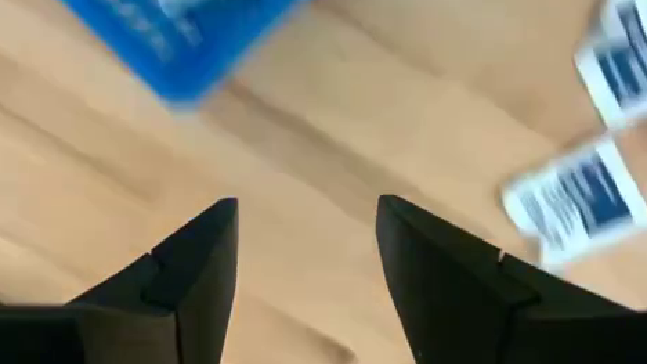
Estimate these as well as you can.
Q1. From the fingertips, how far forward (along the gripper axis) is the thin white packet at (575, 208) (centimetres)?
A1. 7.3 cm

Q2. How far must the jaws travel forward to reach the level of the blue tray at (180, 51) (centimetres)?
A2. 5.7 cm

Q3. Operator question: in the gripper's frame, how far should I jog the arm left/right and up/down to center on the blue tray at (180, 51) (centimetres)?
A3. left 3.9 cm, up 2.9 cm

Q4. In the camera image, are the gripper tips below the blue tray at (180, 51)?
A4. yes

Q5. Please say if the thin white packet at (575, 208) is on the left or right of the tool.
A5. right

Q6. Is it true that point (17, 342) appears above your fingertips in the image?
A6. no

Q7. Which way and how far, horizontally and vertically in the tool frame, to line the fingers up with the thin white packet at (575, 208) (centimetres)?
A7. right 12.4 cm, down 4.0 cm

